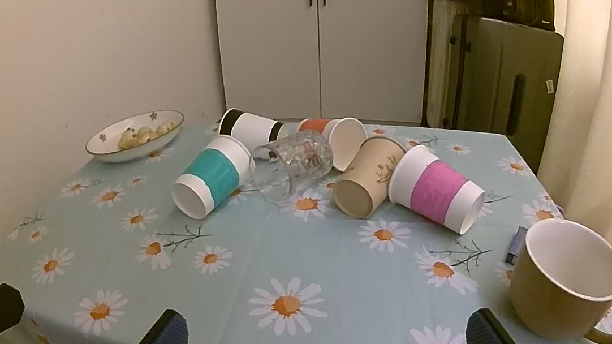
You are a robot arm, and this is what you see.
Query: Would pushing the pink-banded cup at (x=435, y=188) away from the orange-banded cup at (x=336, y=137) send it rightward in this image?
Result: yes
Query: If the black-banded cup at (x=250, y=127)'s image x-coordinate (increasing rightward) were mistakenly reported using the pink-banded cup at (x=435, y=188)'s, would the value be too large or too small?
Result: too large
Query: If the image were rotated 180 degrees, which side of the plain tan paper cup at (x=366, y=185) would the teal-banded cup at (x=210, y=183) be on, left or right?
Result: right
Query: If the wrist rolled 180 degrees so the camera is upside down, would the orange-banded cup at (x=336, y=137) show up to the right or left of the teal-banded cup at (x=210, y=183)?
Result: left
